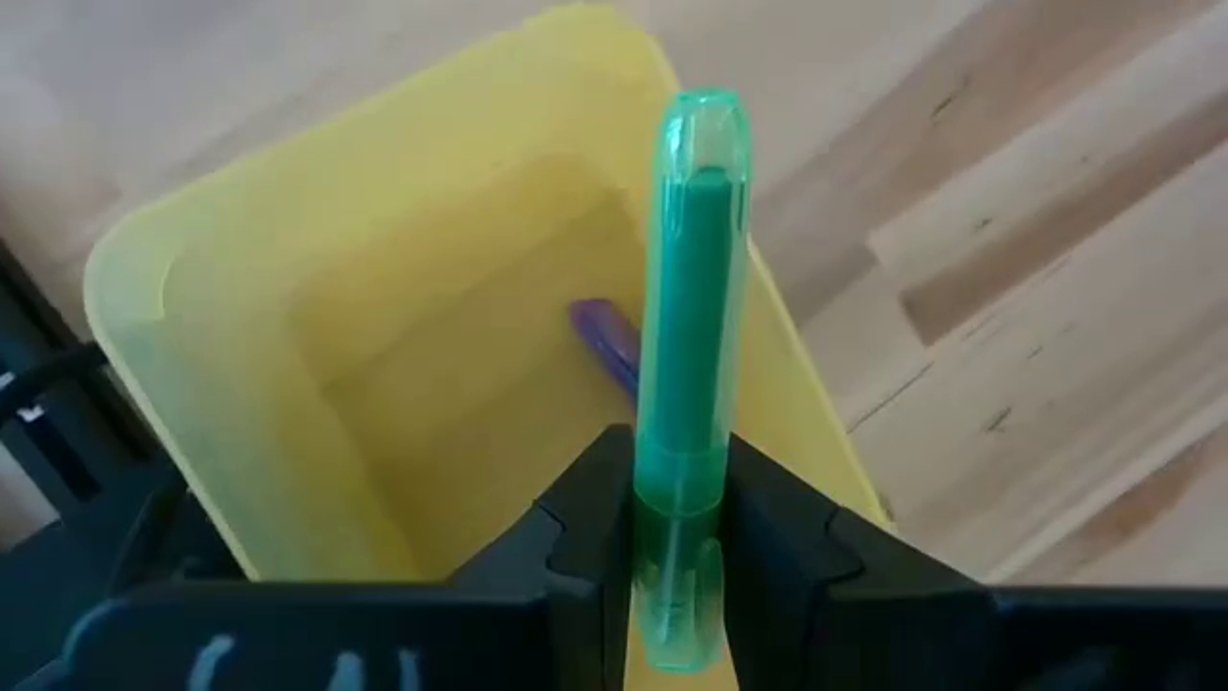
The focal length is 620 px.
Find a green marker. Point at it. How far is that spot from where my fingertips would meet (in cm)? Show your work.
Where the fingertips would meet: at (675, 460), depth ≈ 11.0 cm
Green marker: at (697, 238), depth ≈ 6.8 cm
Forward = object depth - fingertip depth = 6.8 - 11.0 = -4.2 cm
Right of the fingertips ≈ -0.1 cm
Down from the fingertips ≈ -3.1 cm
Straight-line distance = √(forward² + right² + down²) = √((-4.2)² + (-0.1)² + (-3.1)²) = 5.2 cm
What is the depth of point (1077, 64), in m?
0.212
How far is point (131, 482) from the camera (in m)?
0.176
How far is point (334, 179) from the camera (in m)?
0.186
